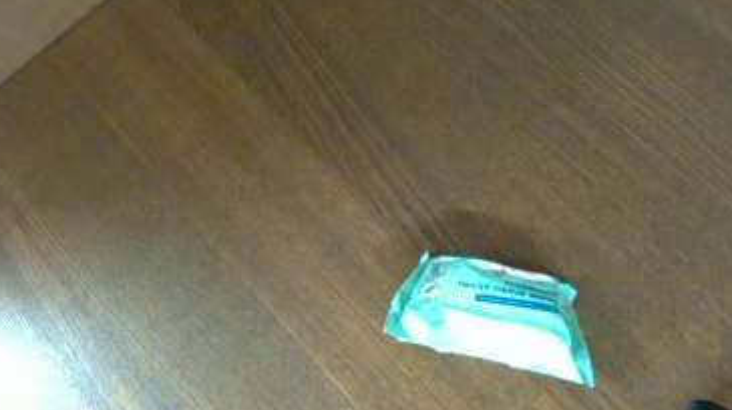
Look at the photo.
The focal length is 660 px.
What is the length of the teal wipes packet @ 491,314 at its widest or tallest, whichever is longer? Around 11.3 cm, longest side.
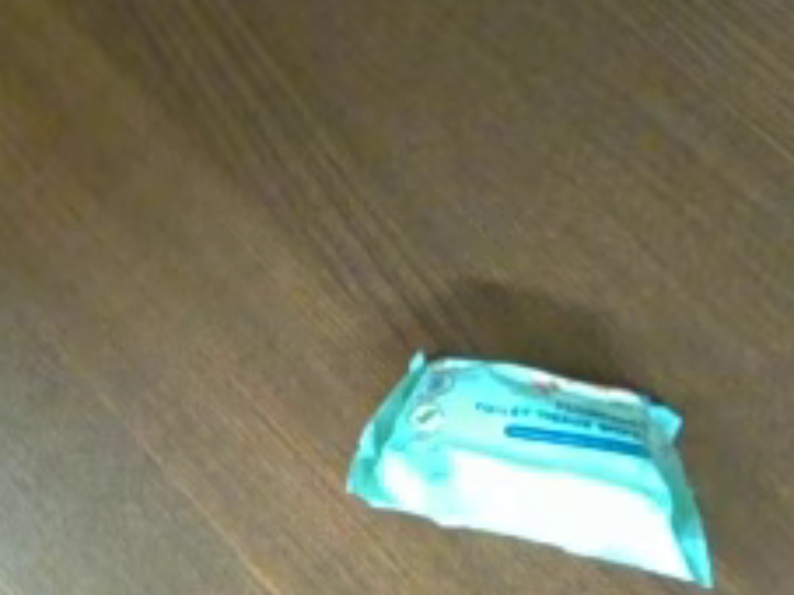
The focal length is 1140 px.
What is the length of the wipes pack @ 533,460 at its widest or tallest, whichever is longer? Around 11.5 cm, longest side.
